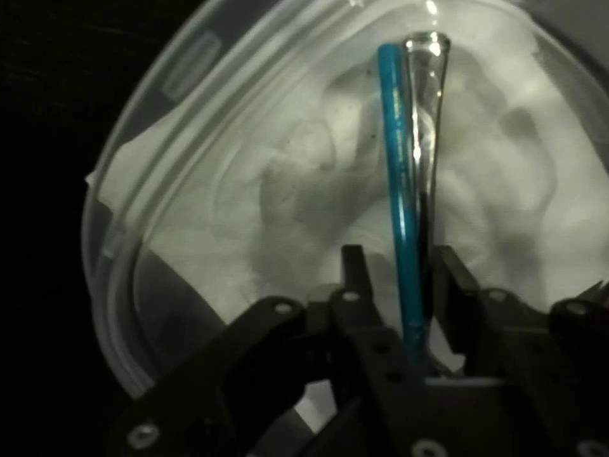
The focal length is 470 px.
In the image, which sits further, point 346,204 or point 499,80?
point 346,204

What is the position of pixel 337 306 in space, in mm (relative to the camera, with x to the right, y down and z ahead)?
(9, 21, 124)

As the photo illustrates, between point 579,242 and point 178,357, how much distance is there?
0.531 ft

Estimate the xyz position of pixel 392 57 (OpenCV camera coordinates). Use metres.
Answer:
(0.029, -0.056, 0.153)

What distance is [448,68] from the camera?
0.532 ft

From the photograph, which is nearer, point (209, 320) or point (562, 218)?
point (562, 218)

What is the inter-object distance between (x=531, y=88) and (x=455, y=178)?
40mm

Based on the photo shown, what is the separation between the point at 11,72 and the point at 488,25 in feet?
0.55

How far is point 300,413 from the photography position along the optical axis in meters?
0.22

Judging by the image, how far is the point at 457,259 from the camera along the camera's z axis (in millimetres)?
156

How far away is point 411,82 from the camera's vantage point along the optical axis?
15.7 cm

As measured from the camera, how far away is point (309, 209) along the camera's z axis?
0.623 feet

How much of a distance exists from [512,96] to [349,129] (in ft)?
0.19

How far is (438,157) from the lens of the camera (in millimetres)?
177

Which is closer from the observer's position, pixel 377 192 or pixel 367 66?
pixel 367 66

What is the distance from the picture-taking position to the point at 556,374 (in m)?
0.09

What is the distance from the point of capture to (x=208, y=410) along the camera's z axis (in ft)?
0.28

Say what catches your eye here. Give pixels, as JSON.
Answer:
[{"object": "clear tub", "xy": [115, 254]}]
